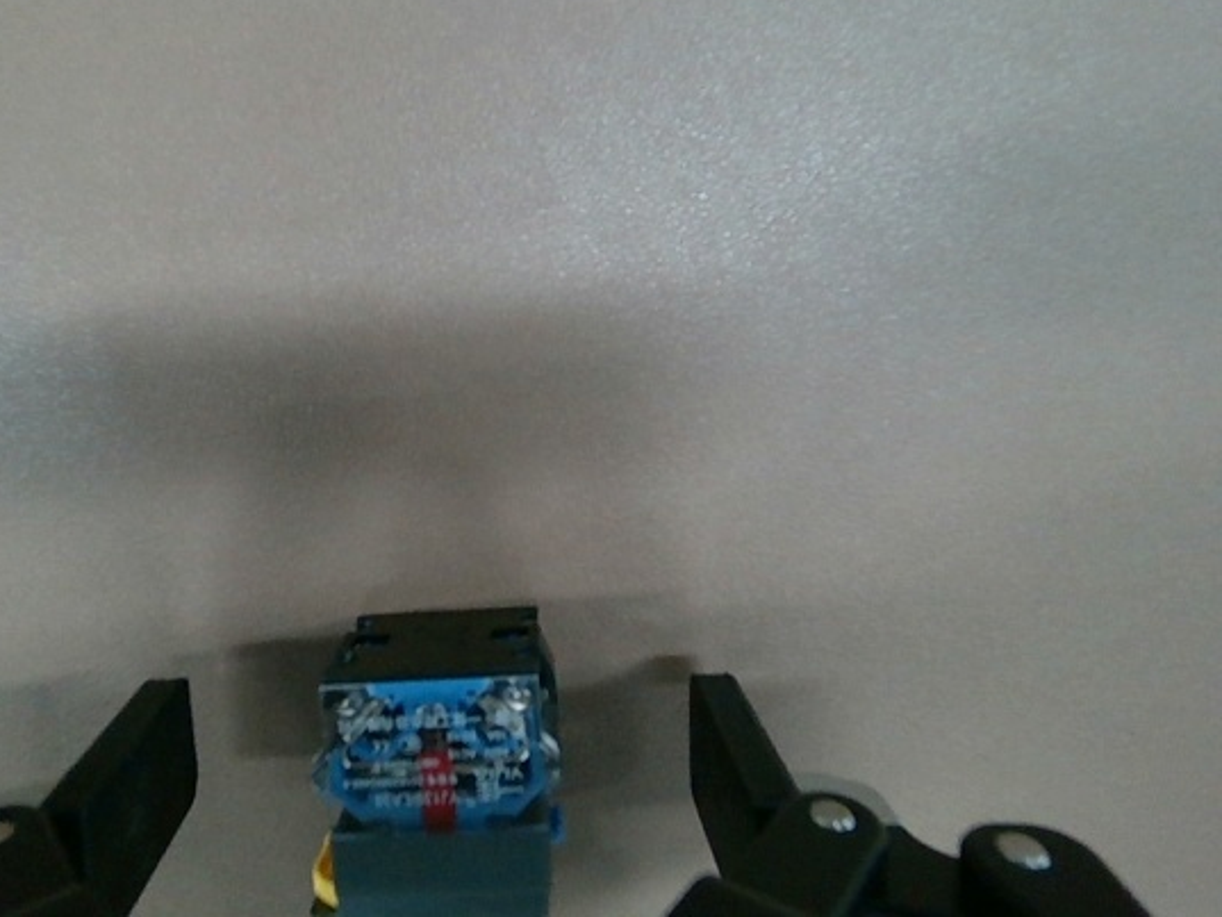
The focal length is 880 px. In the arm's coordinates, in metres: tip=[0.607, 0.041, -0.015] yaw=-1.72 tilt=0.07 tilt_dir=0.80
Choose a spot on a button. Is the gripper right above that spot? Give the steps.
Button: at (435, 763)
Going straight down, the gripper lands at: (441, 695)
Gap right in the image ≈ 0.005 m
Gap up in the image ≈ 0.010 m, ignoring height (the point only appears below the landing spot because of the viewpoint)
Image right, in the arm's axes = (cos(yaw), sin(yaw)) = (cos(-1.72), sin(-1.72)) = (-0.149, -0.989)
Image up, in the arm's axes = (-sin(yaw), cos(yaw)) = (0.989, -0.149)
Move = gap right * image right + gap up * image up = 0.005 * (-0.149, -0.989) + 0.010 * (0.989, -0.149) = (0.009, -0.006) m
Goal = tip + move = (0.607, 0.041) + (0.009, -0.006) = (0.616, 0.035) m
Distance to move = sqrt(0.009^2 + (-0.006)^2) = 0.011 m
Lined up (within 0.02 m)? 0.011 < 0.02, so yes
